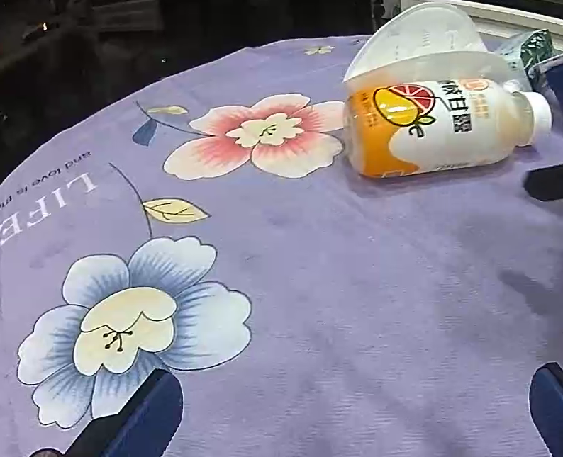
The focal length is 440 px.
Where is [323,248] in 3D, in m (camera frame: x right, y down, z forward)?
(0.024, 0.011, 0.243)

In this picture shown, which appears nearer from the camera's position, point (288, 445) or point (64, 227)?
point (288, 445)

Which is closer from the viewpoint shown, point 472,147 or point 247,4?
point 472,147

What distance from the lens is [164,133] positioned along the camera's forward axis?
0.401m

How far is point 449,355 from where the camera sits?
0.175 meters

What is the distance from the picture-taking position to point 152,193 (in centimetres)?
32.2

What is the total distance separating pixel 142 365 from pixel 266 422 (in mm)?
72

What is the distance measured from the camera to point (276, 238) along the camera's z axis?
0.257 meters

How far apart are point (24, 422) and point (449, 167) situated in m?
0.294

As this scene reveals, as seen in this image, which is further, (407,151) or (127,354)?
(407,151)

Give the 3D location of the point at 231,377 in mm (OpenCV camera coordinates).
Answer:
(-24, 66, 188)

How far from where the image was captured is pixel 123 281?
25.1 cm

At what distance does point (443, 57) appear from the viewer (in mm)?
258

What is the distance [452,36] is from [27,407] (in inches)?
14.55

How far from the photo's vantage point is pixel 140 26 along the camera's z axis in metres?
1.644

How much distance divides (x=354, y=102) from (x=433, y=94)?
4.9 centimetres

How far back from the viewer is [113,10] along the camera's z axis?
174.4 centimetres
